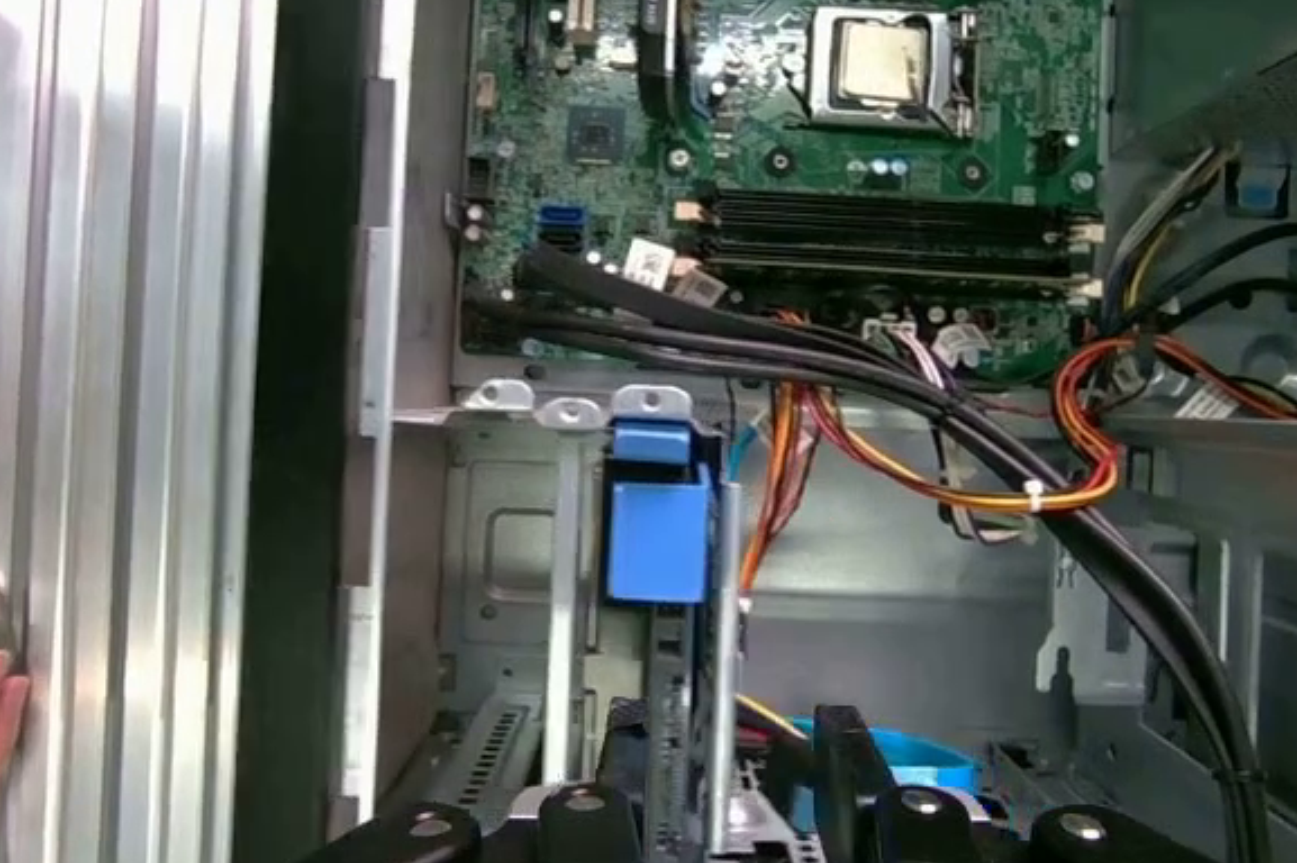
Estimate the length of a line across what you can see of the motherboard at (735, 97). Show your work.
Actual size ≈ 24.5 cm
Opposite edges: (470, 90), (1099, 108)
Size in the image = √((1099 − 470)² + (108 − 90)²) = 629 px
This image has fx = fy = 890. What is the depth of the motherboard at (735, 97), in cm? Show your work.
Depth = focal length × actual size / size in the image = 890 × 24.5 / 629 = 34.7 cm
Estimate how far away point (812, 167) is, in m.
0.342
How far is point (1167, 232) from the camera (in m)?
0.349
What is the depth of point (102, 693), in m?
0.351
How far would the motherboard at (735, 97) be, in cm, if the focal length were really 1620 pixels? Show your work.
Depth = focal length × actual size / size in the image = 1620 × 24.5 / 629 = 63.1 cm
